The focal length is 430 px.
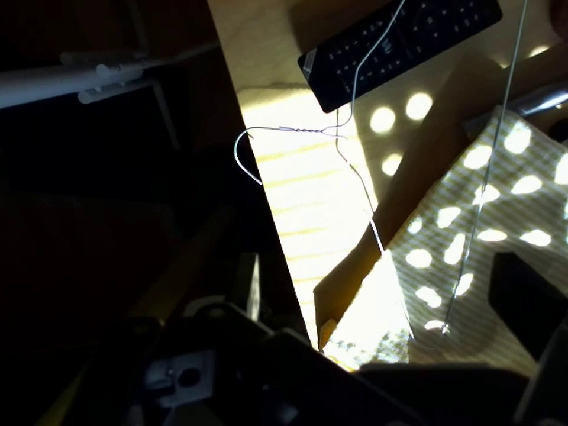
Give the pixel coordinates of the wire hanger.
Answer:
(322, 131)

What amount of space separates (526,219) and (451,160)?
8.6 centimetres

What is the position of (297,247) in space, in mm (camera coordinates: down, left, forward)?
(38, -16, 486)

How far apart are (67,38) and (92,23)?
3.55 inches

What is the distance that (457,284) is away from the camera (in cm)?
43.0

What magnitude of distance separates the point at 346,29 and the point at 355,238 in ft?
0.701

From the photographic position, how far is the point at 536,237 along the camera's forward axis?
391 millimetres

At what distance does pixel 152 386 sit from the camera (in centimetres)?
9.6

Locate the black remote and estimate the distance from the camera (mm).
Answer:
(411, 47), 352 mm

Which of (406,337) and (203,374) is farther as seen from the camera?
(406,337)

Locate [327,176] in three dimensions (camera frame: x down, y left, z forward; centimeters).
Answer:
(-3.8, -4.5, 44.7)

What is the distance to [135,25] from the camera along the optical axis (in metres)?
1.141

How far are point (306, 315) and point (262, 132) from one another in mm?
228

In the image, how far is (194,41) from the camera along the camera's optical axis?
1.138 m

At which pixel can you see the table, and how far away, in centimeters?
[256,47], 40.5 centimeters

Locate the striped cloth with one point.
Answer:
(540, 213)

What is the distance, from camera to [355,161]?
17.13 inches

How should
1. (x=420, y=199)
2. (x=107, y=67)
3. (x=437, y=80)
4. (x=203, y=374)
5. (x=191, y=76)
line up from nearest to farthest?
(x=203, y=374) → (x=437, y=80) → (x=420, y=199) → (x=107, y=67) → (x=191, y=76)

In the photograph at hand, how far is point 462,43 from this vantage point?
37.4 centimetres

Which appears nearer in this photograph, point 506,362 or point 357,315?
point 506,362

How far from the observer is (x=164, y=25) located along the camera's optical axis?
3.756 ft
